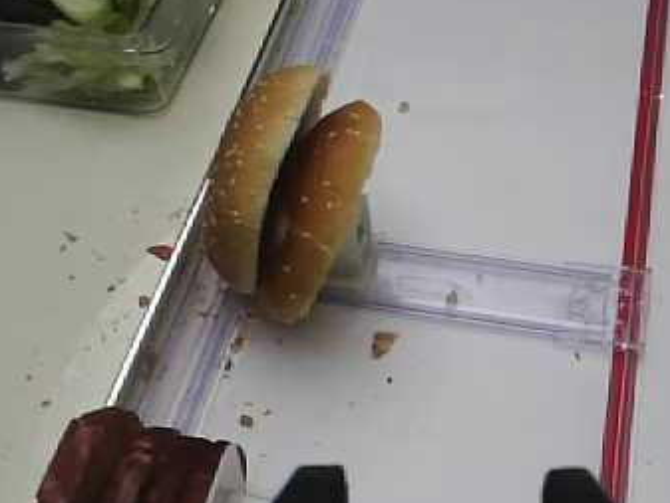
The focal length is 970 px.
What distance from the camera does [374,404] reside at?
1.243 ft

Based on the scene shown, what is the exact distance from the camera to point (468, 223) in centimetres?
42.9

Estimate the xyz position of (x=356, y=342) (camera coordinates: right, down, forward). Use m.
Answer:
(0.009, 0.037, 0.397)

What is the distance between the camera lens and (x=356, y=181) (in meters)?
0.343

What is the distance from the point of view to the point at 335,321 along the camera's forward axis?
15.94 inches

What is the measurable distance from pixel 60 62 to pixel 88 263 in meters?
0.103

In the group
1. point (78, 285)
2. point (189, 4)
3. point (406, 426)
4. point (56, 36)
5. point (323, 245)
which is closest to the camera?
point (323, 245)

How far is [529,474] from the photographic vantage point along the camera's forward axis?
13.92 inches

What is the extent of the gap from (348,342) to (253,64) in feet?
0.577

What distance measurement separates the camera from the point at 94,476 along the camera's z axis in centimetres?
30.1

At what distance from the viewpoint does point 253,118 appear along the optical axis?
1.115 ft

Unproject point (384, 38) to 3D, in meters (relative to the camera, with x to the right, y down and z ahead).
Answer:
(0.026, -0.111, 0.509)

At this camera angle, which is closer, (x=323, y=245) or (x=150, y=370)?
(x=323, y=245)

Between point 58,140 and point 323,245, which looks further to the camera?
point 58,140

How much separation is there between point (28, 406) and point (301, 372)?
10.5 cm

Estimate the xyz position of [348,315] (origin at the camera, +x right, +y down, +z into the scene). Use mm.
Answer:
(6, 27, 406)

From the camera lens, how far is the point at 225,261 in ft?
1.167

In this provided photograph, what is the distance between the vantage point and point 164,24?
475 millimetres

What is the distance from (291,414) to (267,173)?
0.337ft

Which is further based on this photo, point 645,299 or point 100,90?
point 100,90

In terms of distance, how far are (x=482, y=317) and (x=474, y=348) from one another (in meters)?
0.016

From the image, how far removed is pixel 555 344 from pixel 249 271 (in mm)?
128

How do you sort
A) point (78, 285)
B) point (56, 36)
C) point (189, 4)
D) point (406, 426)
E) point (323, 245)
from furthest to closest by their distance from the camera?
1. point (189, 4)
2. point (56, 36)
3. point (78, 285)
4. point (406, 426)
5. point (323, 245)
